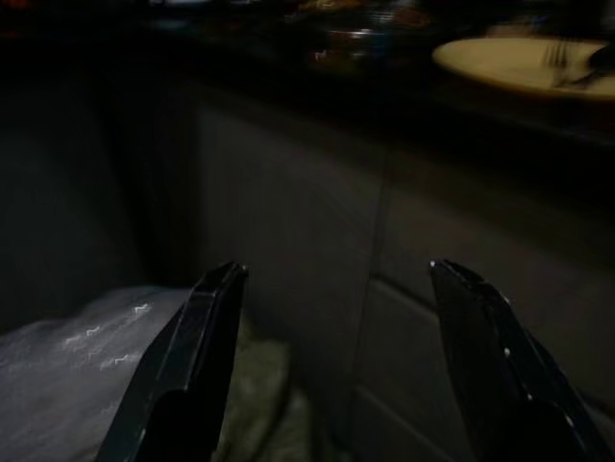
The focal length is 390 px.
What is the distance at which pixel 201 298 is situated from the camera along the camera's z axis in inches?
3.34

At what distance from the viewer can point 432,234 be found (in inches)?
16.29

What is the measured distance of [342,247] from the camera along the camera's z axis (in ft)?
1.729

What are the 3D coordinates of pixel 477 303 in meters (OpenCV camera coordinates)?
(0.036, 0.017, 0.085)

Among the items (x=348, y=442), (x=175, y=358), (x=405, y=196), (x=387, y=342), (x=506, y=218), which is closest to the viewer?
(x=175, y=358)

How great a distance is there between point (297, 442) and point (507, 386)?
0.615 m

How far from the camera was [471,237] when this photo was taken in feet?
1.249

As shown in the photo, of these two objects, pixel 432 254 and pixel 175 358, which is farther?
pixel 432 254

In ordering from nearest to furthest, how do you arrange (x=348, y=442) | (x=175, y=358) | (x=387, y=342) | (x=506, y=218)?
1. (x=175, y=358)
2. (x=506, y=218)
3. (x=387, y=342)
4. (x=348, y=442)

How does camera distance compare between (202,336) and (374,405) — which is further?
(374,405)

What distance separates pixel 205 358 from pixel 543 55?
1.567 feet

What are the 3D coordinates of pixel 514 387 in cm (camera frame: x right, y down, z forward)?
(3.6, 2.8, 6.9)

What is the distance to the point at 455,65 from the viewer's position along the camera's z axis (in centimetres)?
35.8

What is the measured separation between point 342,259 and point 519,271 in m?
0.232

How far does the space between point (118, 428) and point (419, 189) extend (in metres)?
0.375

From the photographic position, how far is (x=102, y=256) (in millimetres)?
809

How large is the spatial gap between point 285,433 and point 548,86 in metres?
0.575

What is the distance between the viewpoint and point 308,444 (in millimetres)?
609

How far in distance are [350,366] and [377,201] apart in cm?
31.8

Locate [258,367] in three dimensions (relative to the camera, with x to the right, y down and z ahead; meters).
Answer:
(-0.085, 0.225, 0.628)

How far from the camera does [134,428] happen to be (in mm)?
62

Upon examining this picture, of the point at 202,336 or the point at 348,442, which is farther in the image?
the point at 348,442

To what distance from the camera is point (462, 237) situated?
38.8 cm
